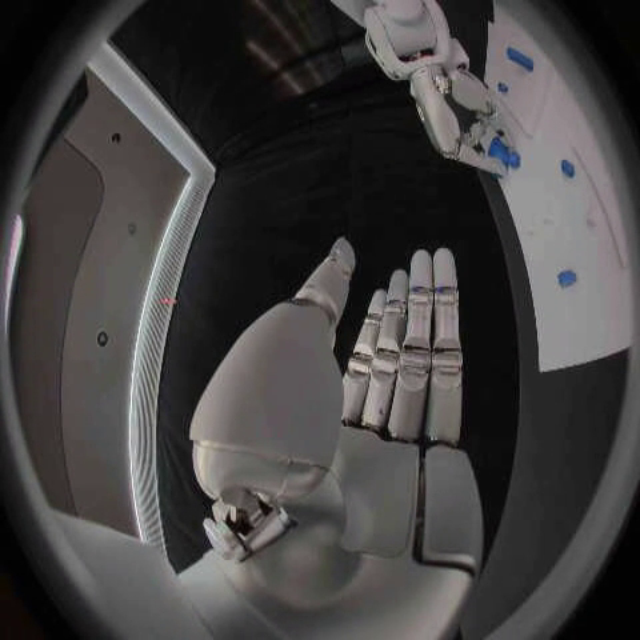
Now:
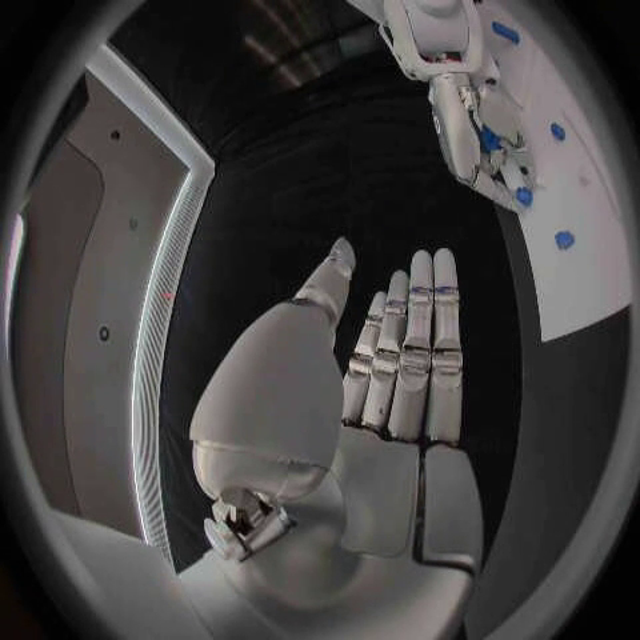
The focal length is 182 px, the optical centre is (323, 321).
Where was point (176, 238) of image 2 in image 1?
[176, 242]
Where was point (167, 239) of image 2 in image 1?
[167, 243]
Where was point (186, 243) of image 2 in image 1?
[186, 248]
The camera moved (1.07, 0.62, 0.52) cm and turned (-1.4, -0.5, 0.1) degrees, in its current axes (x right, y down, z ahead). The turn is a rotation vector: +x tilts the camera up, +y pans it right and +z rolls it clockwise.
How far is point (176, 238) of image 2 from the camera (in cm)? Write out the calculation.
In image 1: (176, 242)
Lens distortion: too large to triangulate
Depth by eye: about 119.0 cm
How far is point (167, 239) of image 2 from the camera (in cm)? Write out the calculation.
In image 1: (167, 243)
Lens distortion: too large to triangulate
Depth by eye: about 113.1 cm
